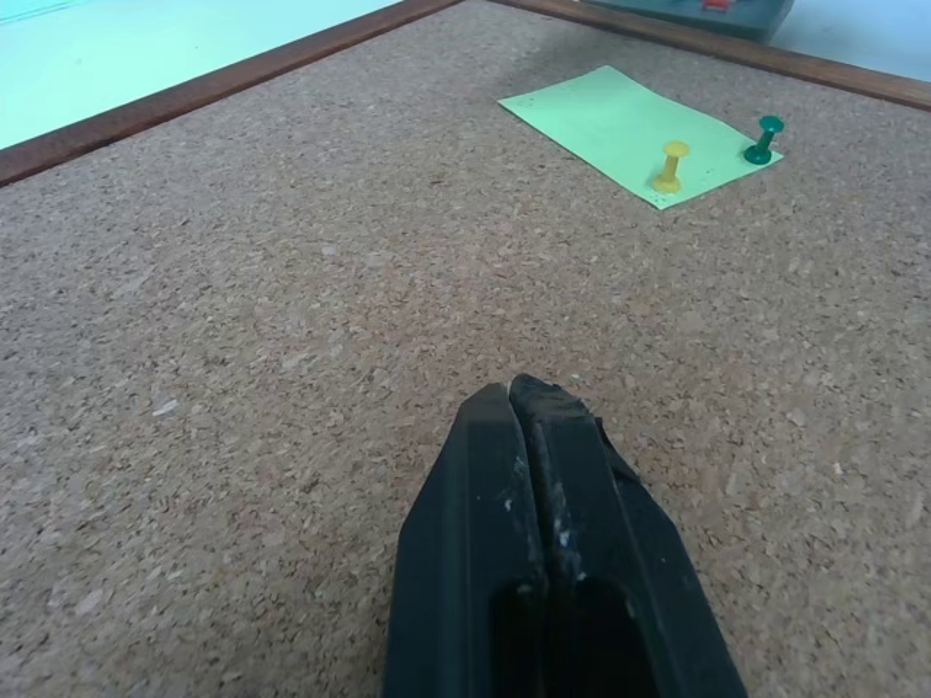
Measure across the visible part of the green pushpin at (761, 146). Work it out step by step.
True span ≈ 1.6 cm
Endpoints: (753, 163), (777, 116)
Apparent span = √((777 − 753)² + (163 − 116)²) = 53 px
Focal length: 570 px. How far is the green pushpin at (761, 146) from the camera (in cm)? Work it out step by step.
Depth = focal length × true span / apparent span = 570 × 1.6 / 53 = 17.2 cm
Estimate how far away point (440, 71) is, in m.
0.207
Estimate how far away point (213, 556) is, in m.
0.089
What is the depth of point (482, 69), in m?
0.209
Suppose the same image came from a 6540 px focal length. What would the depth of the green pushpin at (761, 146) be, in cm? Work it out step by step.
Depth = focal length × true span / apparent span = 6540 × 1.6 / 53 = 197.4 cm
